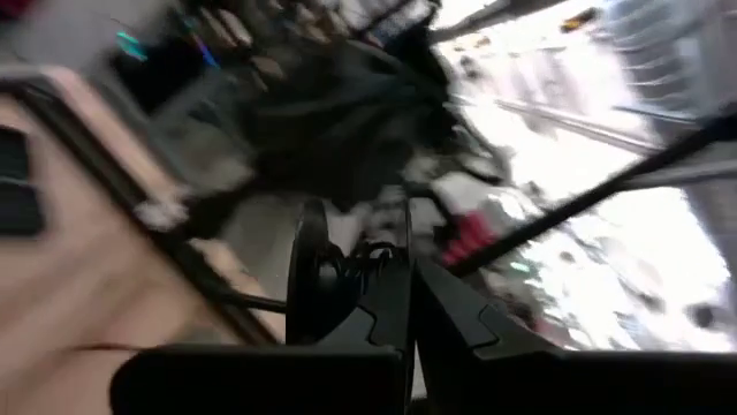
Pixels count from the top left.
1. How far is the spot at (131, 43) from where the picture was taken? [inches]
Around 84.7 inches.
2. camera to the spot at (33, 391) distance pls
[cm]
Around 44.1 centimetres.
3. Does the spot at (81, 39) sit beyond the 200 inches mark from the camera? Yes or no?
No.
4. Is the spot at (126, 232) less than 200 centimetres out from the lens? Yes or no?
Yes.
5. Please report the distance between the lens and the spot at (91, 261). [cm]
Around 59.8 centimetres.
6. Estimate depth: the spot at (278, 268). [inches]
Around 104.7 inches.
